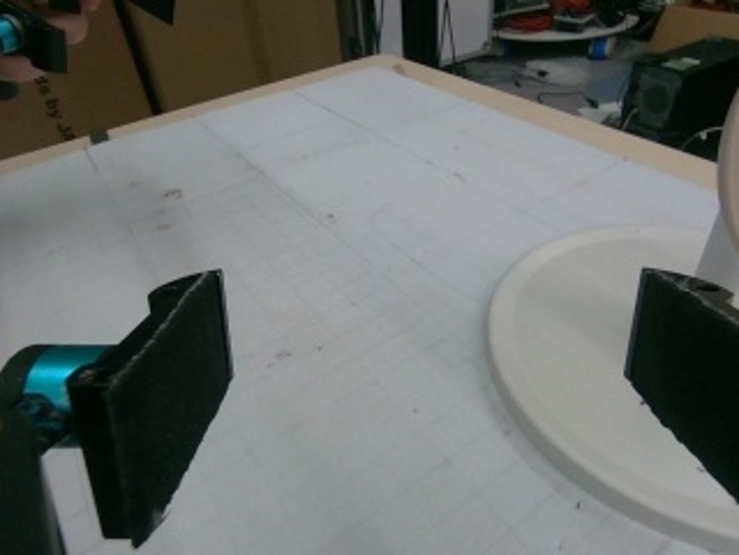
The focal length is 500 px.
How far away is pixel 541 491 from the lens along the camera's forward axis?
209mm

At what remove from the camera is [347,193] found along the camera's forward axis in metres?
0.42

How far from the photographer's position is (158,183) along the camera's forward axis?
466 millimetres

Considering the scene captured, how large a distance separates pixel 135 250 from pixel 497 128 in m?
0.35

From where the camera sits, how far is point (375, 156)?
0.47 metres

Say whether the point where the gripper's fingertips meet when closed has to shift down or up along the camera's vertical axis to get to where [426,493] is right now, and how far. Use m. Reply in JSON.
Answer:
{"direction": "down", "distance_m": 0.086}

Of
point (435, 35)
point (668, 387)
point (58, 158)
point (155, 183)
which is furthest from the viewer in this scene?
point (435, 35)

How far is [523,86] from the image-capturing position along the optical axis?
2.36 m

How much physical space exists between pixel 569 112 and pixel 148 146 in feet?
6.44

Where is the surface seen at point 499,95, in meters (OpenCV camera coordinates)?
(0.161, -0.224, 0.616)

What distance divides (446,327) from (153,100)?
1864mm

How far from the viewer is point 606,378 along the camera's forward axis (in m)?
0.24

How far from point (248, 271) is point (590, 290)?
0.719 ft

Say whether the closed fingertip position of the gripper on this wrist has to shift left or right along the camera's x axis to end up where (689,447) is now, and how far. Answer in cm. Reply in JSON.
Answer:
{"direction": "right", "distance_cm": 4.3}

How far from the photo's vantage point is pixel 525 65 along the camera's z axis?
8.463ft

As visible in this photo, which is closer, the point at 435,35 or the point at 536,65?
the point at 435,35

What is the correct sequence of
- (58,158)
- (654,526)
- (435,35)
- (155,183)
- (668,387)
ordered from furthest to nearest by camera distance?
1. (435,35)
2. (58,158)
3. (155,183)
4. (654,526)
5. (668,387)

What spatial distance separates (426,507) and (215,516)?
89mm

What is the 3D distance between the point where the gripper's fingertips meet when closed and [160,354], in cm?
5.7

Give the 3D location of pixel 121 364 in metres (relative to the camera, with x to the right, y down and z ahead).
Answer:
(-0.033, 0.011, 0.067)

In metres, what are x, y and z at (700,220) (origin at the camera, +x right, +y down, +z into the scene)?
(0.233, -0.040, 0.348)

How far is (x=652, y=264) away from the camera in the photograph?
0.30 m

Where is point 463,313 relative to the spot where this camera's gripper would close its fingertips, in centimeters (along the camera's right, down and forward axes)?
(4.5, 1.5, 18.5)

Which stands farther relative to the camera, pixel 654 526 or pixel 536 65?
pixel 536 65

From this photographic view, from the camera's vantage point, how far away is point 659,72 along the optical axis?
4.638 ft

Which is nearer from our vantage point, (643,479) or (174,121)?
(643,479)

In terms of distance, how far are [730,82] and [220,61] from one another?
1631 millimetres
